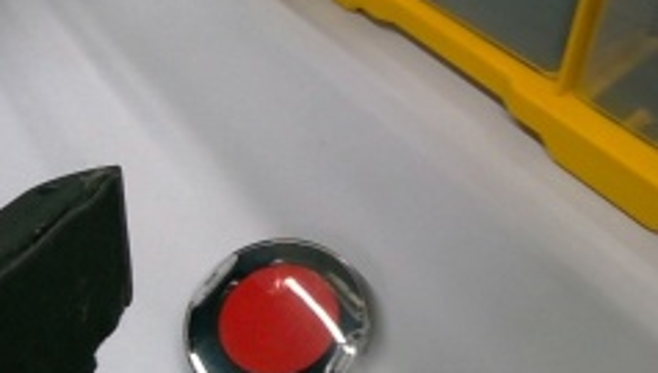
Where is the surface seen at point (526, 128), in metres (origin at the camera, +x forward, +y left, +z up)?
(0.263, -0.088, 0.026)

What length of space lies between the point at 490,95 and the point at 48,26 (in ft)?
0.801

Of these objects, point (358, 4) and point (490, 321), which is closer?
point (490, 321)

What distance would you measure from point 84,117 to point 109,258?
0.224m

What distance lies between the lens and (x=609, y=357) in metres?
0.197

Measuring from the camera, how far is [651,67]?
20.6cm

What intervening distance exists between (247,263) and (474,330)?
0.275 ft

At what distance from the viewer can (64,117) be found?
0.289 m

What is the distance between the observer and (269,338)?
0.207 m

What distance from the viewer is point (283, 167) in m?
0.259

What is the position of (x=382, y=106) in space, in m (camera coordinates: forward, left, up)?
(0.279, -0.025, 0.038)

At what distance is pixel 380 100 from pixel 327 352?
0.125 meters

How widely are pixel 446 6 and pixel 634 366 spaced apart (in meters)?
0.172

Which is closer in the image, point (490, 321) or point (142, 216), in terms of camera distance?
point (490, 321)

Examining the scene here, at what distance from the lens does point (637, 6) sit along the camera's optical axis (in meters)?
0.197

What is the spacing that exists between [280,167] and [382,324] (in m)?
0.084

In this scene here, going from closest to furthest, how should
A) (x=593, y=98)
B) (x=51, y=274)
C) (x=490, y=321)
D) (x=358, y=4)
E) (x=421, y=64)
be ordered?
(x=51, y=274) < (x=490, y=321) < (x=593, y=98) < (x=421, y=64) < (x=358, y=4)

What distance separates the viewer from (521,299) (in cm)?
21.2

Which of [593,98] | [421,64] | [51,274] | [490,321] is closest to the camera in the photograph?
[51,274]

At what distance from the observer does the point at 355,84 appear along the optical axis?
289mm

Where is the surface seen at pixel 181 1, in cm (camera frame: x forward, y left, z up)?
(34.4, 8.5, 10.7)

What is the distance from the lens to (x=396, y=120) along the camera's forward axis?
27.2cm

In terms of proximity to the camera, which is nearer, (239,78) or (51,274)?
(51,274)
